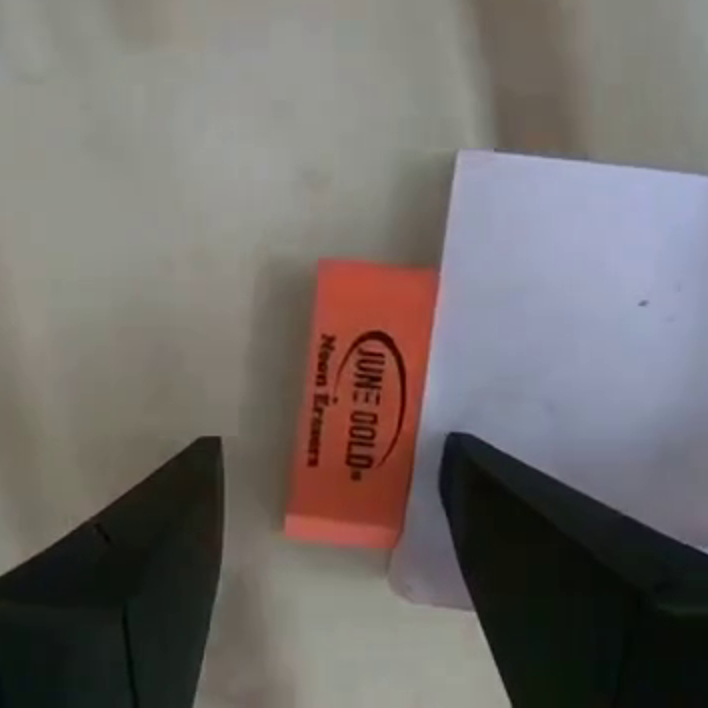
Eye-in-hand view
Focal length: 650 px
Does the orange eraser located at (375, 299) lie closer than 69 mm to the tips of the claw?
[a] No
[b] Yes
b
